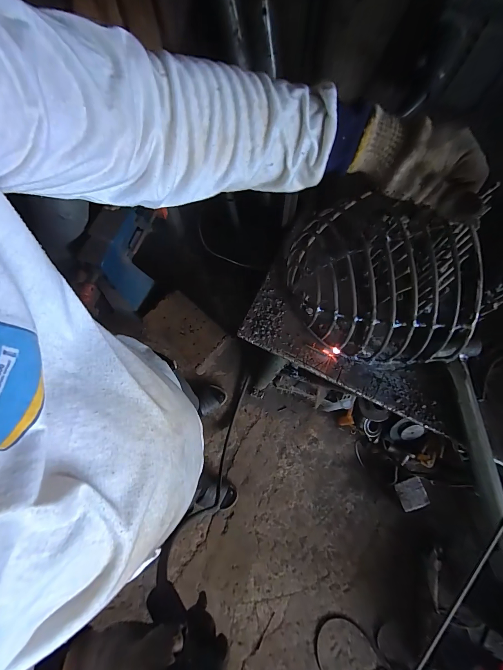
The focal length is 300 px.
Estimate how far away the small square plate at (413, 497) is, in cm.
109.8
